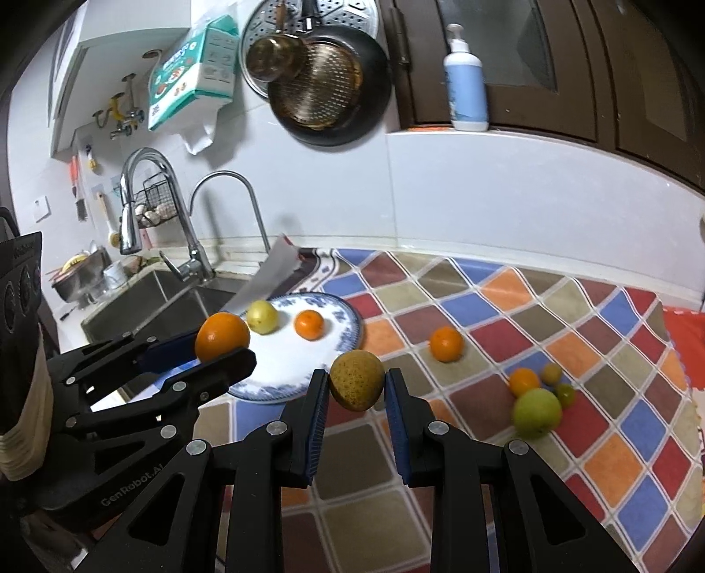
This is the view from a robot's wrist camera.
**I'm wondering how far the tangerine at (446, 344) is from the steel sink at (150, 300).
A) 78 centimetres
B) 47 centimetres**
A) 78 centimetres

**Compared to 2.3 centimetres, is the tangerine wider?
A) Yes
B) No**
A) Yes

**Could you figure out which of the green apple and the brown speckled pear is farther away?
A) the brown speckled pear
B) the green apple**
B) the green apple

